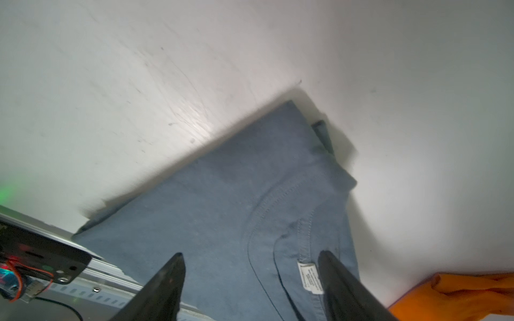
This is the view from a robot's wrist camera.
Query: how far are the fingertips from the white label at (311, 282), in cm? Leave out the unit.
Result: 13.6
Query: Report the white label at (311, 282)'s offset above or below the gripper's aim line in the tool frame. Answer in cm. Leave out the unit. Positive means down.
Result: 11.0
